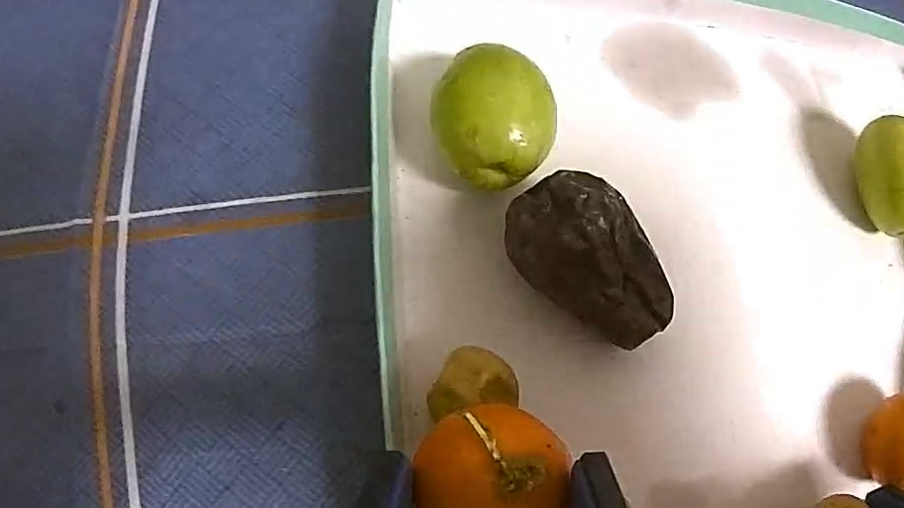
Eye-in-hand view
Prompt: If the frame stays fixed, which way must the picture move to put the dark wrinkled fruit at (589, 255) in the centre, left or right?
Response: left

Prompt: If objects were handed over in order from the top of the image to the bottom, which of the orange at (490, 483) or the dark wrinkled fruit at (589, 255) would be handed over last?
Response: the orange

